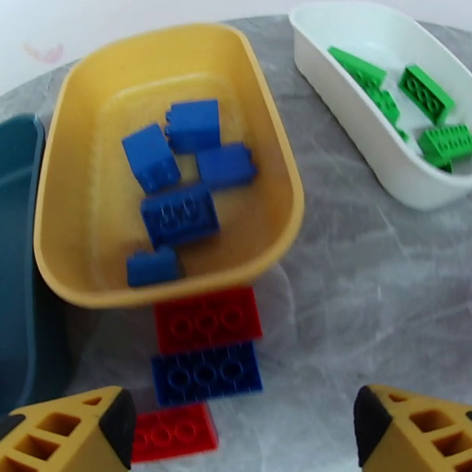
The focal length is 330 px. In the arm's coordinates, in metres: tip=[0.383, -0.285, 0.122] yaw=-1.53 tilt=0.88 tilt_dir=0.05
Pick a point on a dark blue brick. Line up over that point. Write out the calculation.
Dark blue brick: pixel (207, 374)
Where the gripper would land: (250, 389)
Error right in the picture ~ -0.026 m
Error up in the picture ~ 0.009 m
Picture right, in the arm's axes = (cos(yaw), sin(yaw)) = (cos(-1.53), sin(-1.53)) = (0.041, -0.999)
Picture up, in the arm's axes = (-sin(yaw), cos(yaw)) = (0.999, 0.041)
Move = error right * picture right + error up * picture up = -0.026 * (0.041, -0.999) + 0.009 * (0.999, 0.041) = (0.008, 0.026) m
Target = tip + move = (0.383, -0.285) + (0.008, 0.026) = (0.391, -0.259) m
Distance to move = sqrt(0.008**2 + 0.026**2) = 0.027 m
Lined up already (within 0.02 m)? 0.027 >= 0.02, so no
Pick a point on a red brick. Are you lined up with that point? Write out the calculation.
Red brick: pixel (207, 318)
Where the gripper would land: (250, 389)
Error right in the picture ~ -0.026 m
Error up in the picture ~ 0.044 m
Picture right, in the arm's axes = (cos(yaw), sin(yaw)) = (cos(-1.53), sin(-1.53)) = (0.041, -0.999)
Picture up, in the arm's axes = (-sin(yaw), cos(yaw)) = (0.999, 0.041)
Move = error right * picture right + error up * picture up = -0.026 * (0.041, -0.999) + 0.044 * (0.999, 0.041) = (0.043, 0.028) m
Target = tip + move = (0.383, -0.285) + (0.043, 0.028) = (0.426, -0.257) m
Distance to move = sqrt(0.043**2 + 0.028**2) = 0.051 m
Lined up (within 0.02 m)? 0.051 >= 0.02, so no
